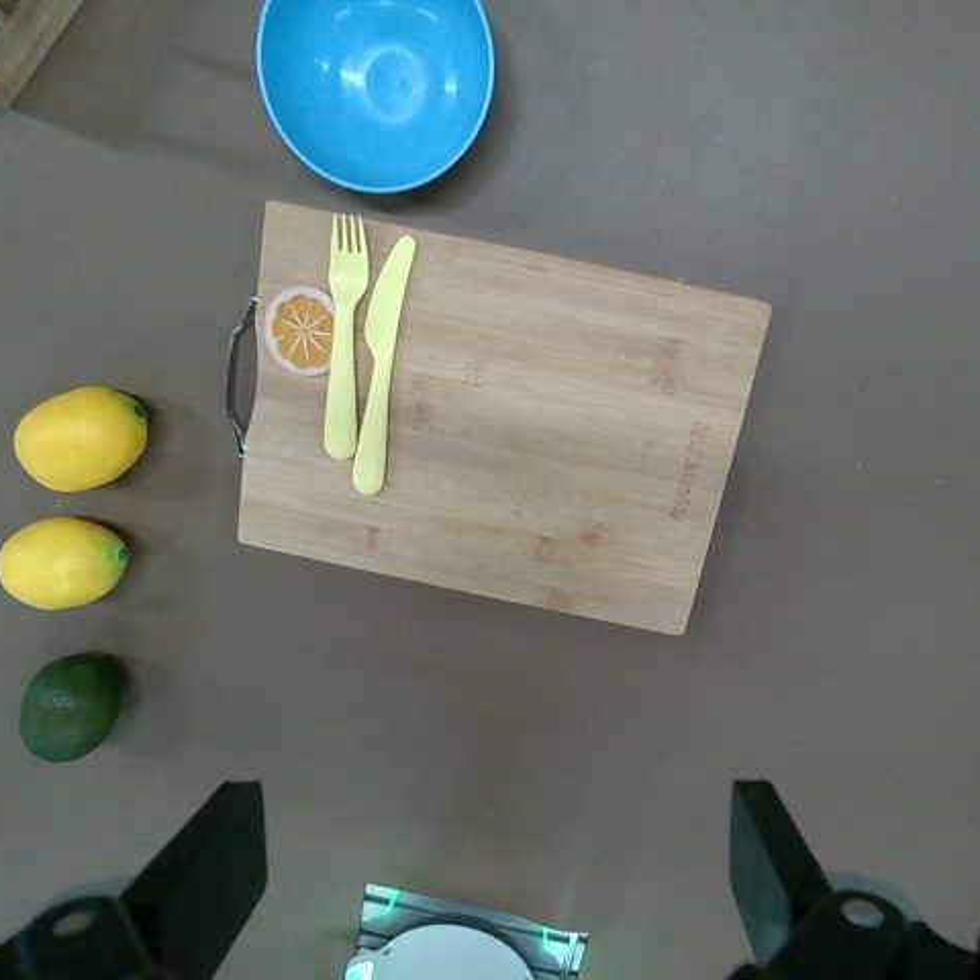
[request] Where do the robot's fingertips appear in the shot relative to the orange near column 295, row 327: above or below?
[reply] In the shot, the robot's fingertips are below the orange near column 295, row 327.
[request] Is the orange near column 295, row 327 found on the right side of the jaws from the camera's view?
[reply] No
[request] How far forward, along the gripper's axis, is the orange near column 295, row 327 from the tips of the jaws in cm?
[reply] Around 36.9 cm forward.
